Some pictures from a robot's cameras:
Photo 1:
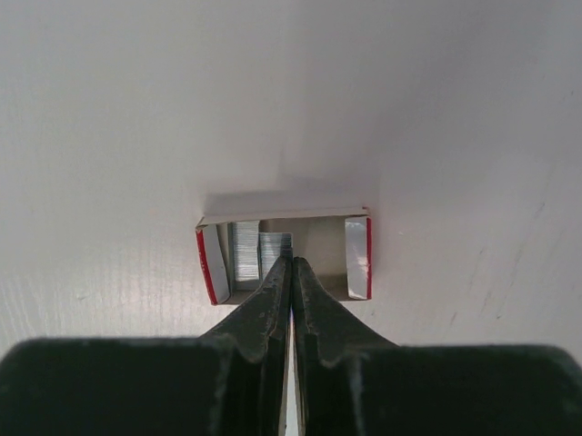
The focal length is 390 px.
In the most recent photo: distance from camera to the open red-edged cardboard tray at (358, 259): 15.3 cm
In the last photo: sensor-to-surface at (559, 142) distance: 13.8 cm
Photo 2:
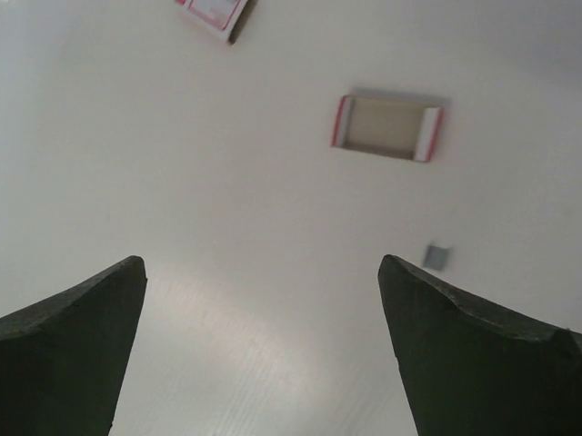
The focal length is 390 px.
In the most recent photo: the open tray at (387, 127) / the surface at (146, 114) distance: 21.7 cm
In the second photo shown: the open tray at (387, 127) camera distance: 28.0 cm
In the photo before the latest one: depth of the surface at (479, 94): 13.5 cm
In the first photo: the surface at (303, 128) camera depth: 14.5 cm
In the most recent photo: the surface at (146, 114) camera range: 35.2 cm
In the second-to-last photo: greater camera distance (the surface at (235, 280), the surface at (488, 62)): the surface at (235, 280)
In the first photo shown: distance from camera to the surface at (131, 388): 3.1 cm
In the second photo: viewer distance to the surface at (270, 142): 31.3 cm
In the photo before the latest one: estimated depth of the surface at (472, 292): 16.5 cm
